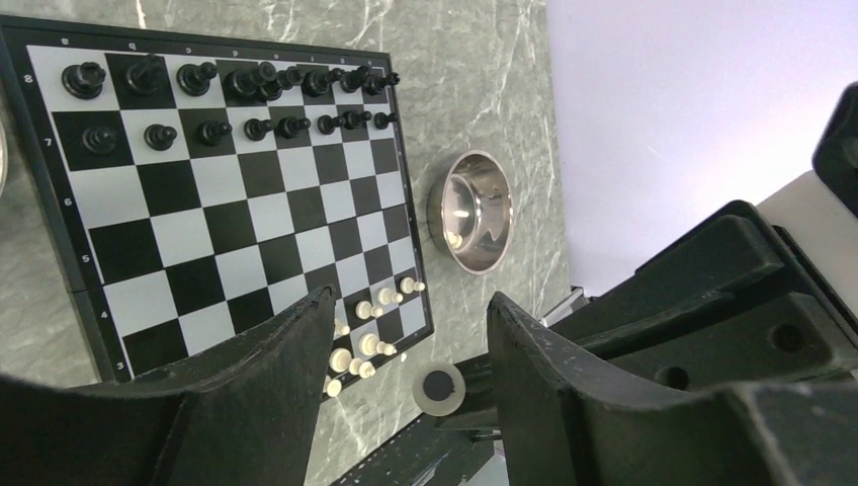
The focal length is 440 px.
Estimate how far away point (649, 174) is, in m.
0.684
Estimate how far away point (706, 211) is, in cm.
64.7
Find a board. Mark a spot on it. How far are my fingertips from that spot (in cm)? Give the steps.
Where the fingertips would meet: at (409, 297), depth ≈ 14.9 cm
Board: at (203, 230), depth ≈ 28.6 cm
Forward = object depth - fingertip depth = 28.6 - 14.9 = 13.7 cm
Right of the fingertips ≈ -14.1 cm
Down from the fingertips ≈ -2.8 cm
Distance = √(forward² + right² + down²) = √(13.7² + (-14.1)² + (-2.8)²) = 19.9 cm
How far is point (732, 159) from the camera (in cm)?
61.0
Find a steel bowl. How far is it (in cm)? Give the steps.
Position in the image: (468, 207)
Edge pixels: (469, 151), (469, 272)
Size in the image = 272 - 151 = 121 px
Physical size ≈ 13.5 cm
Depth = focal length · physical size / size in the image = 440 · 13.5 / 121 = 49.1 cm
